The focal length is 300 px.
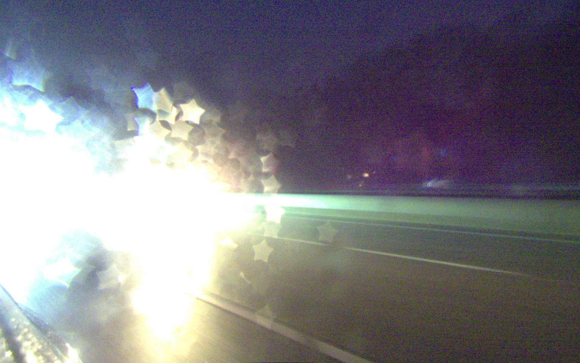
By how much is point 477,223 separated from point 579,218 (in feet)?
7.66

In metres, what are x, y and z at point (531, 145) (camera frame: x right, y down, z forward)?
(26.34, -3.58, 32.29)

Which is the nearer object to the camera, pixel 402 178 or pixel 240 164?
pixel 402 178

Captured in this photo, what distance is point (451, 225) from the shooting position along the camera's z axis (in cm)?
992

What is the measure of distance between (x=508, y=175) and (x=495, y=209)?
2819 cm

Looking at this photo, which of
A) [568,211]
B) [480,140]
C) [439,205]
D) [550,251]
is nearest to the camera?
[550,251]

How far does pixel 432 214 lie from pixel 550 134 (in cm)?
3662

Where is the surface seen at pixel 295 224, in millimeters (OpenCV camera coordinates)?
(345, 1523, 10710)

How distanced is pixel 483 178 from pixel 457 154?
5.40 m

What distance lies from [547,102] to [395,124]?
23.4 metres

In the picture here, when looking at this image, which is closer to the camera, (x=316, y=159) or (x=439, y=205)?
(x=439, y=205)

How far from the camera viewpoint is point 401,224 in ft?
36.0

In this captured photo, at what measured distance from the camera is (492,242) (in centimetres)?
715

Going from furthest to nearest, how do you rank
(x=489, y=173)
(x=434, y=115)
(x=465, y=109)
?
1. (x=434, y=115)
2. (x=465, y=109)
3. (x=489, y=173)

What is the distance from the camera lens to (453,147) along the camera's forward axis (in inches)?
1506

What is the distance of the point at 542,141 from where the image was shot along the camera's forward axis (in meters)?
30.3

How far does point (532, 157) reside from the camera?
109 ft

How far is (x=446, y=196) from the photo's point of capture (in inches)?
404

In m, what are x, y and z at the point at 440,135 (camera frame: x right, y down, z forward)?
(19.37, -5.48, 37.70)

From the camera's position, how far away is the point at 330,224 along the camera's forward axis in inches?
424

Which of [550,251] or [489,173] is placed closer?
[550,251]

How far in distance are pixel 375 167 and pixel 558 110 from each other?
82.6ft

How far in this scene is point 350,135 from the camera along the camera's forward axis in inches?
2418
